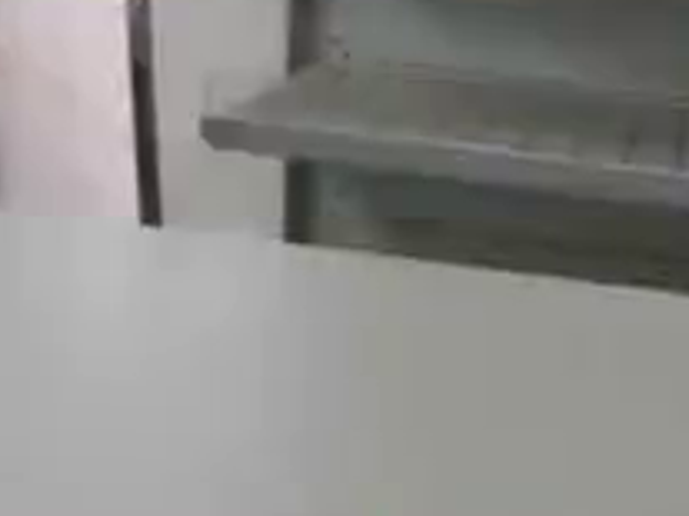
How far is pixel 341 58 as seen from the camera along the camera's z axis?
5.410ft

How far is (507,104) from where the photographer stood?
1439mm

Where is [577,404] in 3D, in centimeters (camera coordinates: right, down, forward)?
(11.0, 6.9, 51.7)

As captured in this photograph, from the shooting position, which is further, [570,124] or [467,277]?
[570,124]

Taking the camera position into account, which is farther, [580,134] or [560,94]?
[560,94]

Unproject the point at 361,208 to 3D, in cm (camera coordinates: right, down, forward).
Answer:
(3.1, -7.1, 166.7)

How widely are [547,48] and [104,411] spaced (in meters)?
1.158

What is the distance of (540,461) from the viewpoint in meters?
0.465

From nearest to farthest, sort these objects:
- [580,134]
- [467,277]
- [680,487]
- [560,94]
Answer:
[680,487], [467,277], [580,134], [560,94]

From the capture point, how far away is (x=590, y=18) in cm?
151.2

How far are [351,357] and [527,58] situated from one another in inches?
42.27

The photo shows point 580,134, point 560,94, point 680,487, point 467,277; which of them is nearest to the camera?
point 680,487

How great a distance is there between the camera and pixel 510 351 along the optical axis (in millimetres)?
577

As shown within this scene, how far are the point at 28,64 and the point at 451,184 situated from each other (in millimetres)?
842

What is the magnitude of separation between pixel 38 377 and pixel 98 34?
5.086 feet

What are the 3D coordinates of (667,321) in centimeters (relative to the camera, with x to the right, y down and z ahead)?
(18.4, 3.5, 61.7)

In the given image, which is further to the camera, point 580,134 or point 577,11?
point 577,11

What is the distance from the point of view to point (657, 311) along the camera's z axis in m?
0.635

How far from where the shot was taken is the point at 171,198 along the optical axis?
1399 millimetres

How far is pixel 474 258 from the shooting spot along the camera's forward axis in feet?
5.324

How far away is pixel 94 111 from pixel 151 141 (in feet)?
2.767

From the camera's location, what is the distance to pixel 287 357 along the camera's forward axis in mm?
567

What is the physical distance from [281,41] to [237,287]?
1.089 metres
